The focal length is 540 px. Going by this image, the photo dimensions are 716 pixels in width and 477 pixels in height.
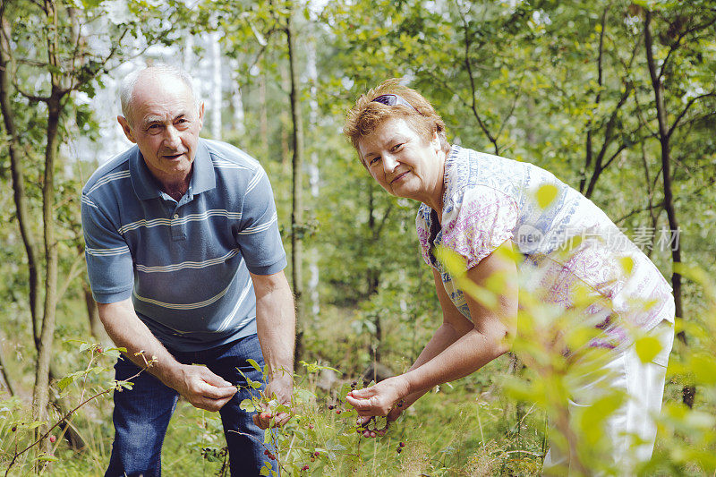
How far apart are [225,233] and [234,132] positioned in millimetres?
10532

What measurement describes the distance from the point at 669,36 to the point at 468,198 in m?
3.19

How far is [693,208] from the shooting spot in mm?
5105

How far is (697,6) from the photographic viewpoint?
118 inches

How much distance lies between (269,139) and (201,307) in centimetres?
1924

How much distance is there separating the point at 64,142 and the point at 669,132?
3845mm

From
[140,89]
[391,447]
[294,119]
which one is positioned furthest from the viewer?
[294,119]

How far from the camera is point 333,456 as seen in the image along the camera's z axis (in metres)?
1.64

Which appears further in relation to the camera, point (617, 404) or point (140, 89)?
point (140, 89)

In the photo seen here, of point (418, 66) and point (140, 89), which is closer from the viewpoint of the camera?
point (140, 89)

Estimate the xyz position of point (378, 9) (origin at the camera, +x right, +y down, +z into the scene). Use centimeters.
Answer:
(16, -182, 432)

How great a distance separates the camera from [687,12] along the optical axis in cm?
351

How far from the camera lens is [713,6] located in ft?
9.86

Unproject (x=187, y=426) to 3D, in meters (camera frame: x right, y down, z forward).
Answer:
(-0.89, 0.99, 2.86)

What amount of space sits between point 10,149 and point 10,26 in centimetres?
86

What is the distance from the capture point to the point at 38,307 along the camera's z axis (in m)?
3.45

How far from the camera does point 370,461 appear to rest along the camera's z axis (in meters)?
2.12

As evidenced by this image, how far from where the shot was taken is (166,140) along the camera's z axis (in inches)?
77.9

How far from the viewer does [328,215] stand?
620 centimetres

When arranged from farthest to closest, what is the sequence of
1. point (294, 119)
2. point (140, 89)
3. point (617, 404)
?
point (294, 119), point (140, 89), point (617, 404)

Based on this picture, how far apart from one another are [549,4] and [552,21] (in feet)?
3.66

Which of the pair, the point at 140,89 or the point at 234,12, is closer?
the point at 140,89

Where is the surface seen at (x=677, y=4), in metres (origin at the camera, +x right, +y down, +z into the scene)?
(1.62, -1.18, 2.75)
